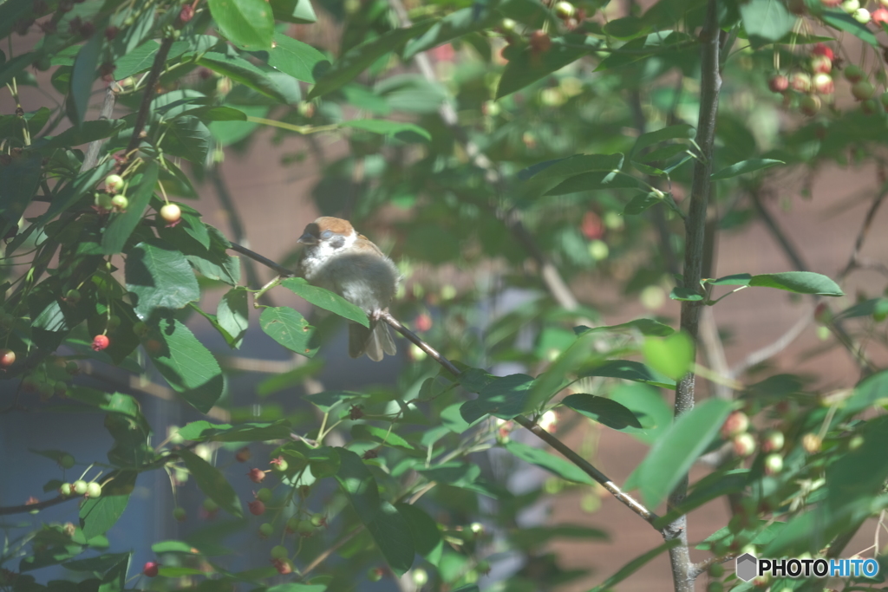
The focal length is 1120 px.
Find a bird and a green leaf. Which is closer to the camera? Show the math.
Bird: at (352, 280), depth: about 89.6 cm
Green leaf: at (364, 58), depth: about 66.0 cm
Comparison: 66.0 < 89.6
Answer: green leaf
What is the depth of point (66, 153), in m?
0.605
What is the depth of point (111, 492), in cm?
63.8
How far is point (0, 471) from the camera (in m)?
0.677
